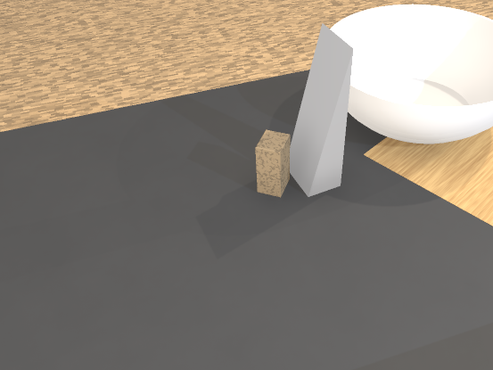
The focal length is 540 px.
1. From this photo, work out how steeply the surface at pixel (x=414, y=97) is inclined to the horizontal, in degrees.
0°
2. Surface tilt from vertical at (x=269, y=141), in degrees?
90°
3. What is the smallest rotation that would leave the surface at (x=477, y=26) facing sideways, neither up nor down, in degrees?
7°
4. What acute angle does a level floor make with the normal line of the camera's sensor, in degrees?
43°
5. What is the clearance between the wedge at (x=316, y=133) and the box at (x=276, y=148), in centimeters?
0.5 cm
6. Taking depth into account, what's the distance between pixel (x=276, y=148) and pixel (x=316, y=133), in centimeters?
4.4 cm
